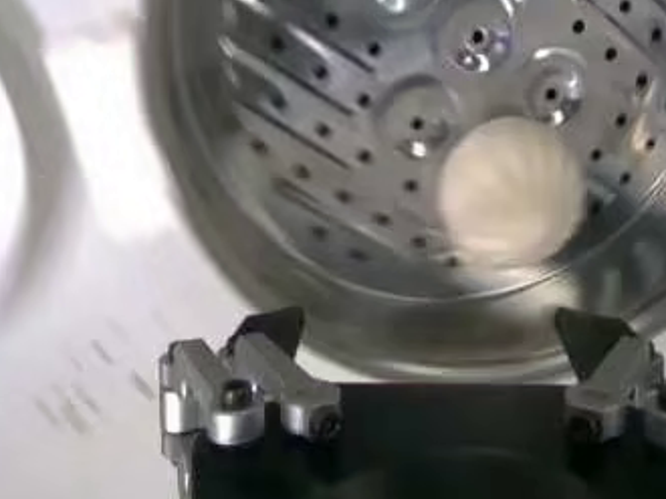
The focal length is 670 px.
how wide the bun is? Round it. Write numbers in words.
Seven centimetres.

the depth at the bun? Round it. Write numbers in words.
Thirty-two centimetres.

